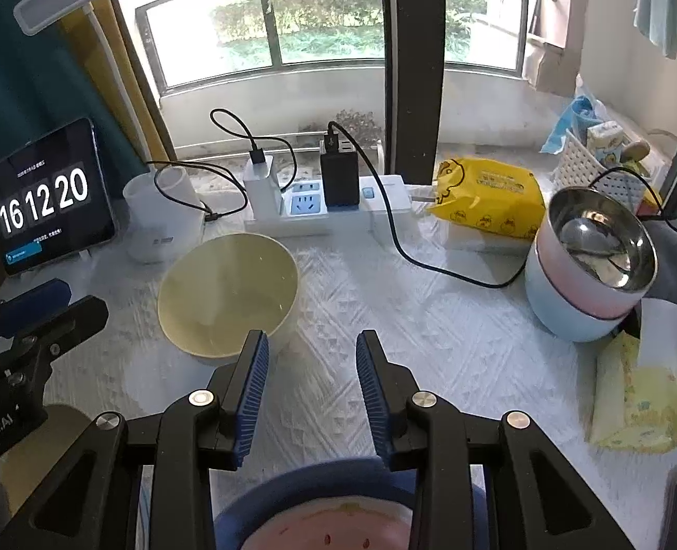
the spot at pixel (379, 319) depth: 28.5 cm
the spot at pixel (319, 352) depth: 26.8 cm
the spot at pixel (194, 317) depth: 26.7 cm
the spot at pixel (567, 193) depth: 22.4 cm
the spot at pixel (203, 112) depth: 162.1 cm
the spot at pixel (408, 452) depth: 6.8 cm
